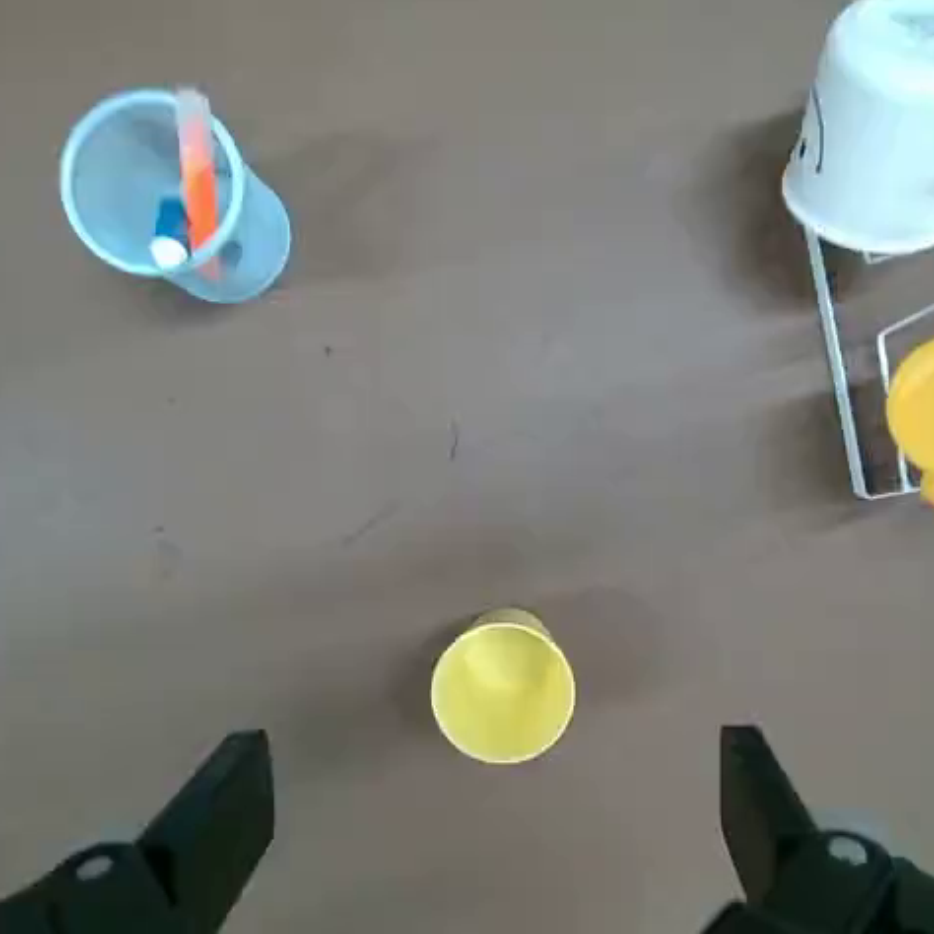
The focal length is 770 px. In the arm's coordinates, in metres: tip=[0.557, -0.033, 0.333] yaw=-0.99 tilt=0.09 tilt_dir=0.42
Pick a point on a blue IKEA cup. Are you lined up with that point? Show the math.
Blue IKEA cup: pixel (119, 160)
Where the gripper would land: (525, 537)
Gap right in the image ≈ -0.212 m
Gap up in the image ≈ 0.210 m
Image right, in the arm's axes = (cos(yaw), sin(yaw)) = (cos(-0.99), sin(-0.99)) = (0.549, -0.836)
Image up, in the arm's axes = (-sin(yaw), cos(yaw)) = (0.836, 0.549)
Move = gap right × image right + gap up × image up = -0.212 × (0.549, -0.836) + 0.210 × (0.836, 0.549) = (0.059, 0.293) m
Target = tip + move = (0.557, -0.033) + (0.059, 0.293) = (0.616, 0.260) m
Distance to move = √(0.059² + 0.293²) = 0.299 m
Lined up (within 0.02 m)? 0.299 ≥ 0.02, so no
